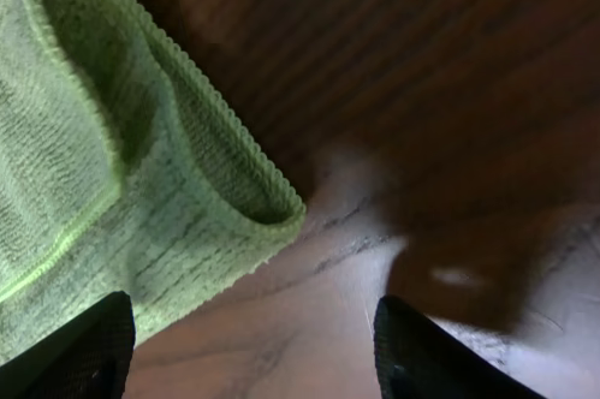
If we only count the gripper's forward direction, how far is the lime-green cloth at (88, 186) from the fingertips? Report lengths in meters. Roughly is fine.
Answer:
0.03 meters
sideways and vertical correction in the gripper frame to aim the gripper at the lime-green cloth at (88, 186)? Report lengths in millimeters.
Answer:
46 millimeters left and 24 millimeters up
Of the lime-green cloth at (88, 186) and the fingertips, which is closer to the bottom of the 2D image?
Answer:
the fingertips
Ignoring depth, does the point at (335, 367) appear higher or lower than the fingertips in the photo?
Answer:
lower
